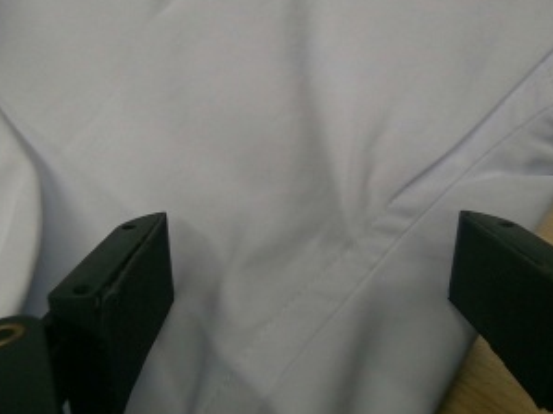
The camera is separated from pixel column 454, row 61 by twelve centimetres.
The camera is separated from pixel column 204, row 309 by nine centimetres.
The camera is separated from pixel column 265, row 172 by ten centimetres.
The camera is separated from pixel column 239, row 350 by eight centimetres.
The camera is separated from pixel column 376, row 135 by eleven centimetres.
